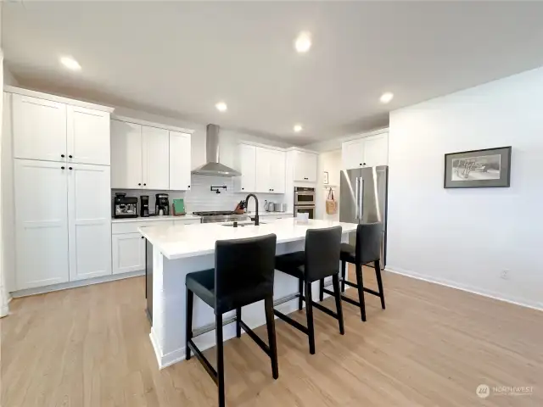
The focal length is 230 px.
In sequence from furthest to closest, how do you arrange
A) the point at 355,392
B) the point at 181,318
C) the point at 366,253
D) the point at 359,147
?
the point at 359,147 > the point at 366,253 > the point at 181,318 > the point at 355,392

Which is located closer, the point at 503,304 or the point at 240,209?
the point at 503,304

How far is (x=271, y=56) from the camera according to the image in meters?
2.32

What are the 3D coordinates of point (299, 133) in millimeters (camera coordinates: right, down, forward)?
(621, -1576, 5176)

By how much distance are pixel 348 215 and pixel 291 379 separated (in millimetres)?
3300

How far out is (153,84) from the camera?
2.93m

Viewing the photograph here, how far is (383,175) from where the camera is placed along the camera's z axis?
3.91 metres

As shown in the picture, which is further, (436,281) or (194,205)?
(194,205)

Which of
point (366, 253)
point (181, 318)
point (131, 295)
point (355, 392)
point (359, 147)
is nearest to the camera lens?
point (355, 392)

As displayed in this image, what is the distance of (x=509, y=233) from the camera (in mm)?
2736

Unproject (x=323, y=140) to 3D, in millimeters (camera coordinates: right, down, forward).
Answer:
(1306, -1582, 5754)

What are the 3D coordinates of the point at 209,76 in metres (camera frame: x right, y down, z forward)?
(-0.74, -1.52, 2.75)

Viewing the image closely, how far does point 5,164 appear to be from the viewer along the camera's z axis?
247 cm

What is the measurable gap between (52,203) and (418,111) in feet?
16.8

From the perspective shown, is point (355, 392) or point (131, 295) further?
point (131, 295)

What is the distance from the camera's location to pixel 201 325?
1.79m

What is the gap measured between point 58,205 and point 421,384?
3993 mm

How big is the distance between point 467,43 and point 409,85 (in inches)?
31.5

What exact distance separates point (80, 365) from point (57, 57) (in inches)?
114

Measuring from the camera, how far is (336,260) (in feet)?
6.49

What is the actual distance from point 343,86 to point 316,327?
2.84 meters

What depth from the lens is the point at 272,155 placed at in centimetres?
534

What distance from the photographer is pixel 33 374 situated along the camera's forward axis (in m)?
1.52
